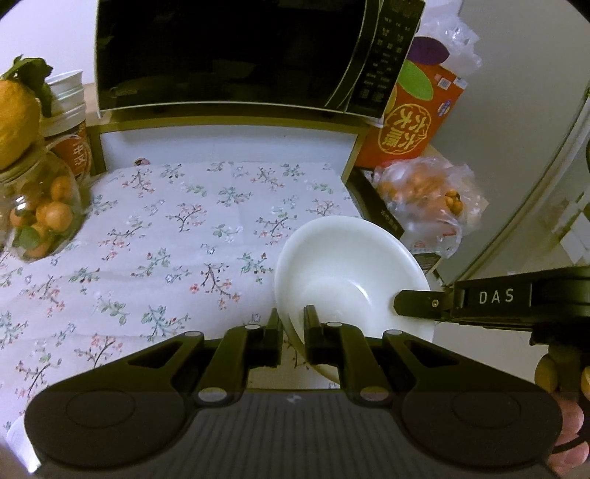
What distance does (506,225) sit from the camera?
53.1 centimetres

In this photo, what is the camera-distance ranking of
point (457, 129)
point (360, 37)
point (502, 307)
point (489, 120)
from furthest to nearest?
point (457, 129), point (489, 120), point (360, 37), point (502, 307)

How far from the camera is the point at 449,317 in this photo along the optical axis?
5.18 inches

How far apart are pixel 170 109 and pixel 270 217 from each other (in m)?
0.236

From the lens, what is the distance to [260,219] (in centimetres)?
35.6

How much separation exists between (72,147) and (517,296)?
1.490 ft

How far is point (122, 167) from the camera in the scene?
37.4 cm

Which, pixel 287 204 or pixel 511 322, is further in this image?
pixel 287 204

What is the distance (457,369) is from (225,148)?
43.4 centimetres

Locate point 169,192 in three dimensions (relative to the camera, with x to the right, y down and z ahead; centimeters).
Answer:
(-17.1, -7.8, 34.7)

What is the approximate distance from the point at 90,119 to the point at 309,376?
463 millimetres

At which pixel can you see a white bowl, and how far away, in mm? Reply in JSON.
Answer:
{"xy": [346, 265], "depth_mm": 190}

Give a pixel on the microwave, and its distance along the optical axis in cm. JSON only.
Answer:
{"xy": [229, 55], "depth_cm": 26.2}

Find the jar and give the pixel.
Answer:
[40, 206]

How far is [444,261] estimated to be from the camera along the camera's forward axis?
74.2 cm

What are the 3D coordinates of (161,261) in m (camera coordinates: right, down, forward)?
(-0.144, 0.013, 0.276)

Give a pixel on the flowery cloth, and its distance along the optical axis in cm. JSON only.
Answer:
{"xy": [166, 228], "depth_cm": 30.6}

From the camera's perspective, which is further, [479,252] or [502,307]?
[479,252]

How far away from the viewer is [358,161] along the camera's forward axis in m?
0.661

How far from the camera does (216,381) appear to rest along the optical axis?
63 mm

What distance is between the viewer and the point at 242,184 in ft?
1.284
